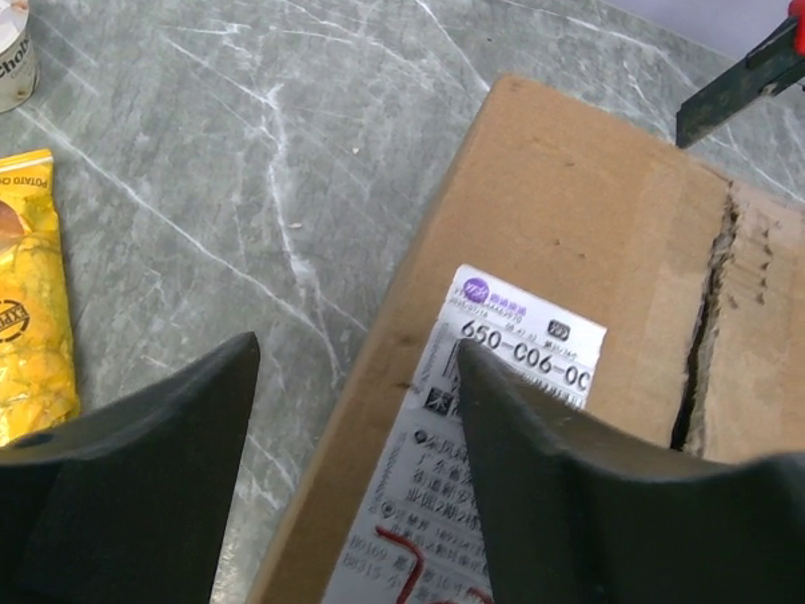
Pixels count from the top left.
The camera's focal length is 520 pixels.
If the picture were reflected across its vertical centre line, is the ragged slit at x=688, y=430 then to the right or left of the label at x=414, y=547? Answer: Left.
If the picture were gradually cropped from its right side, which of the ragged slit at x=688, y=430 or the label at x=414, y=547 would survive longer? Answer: The label.
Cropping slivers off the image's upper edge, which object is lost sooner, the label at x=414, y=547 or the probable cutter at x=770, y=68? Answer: The probable cutter.
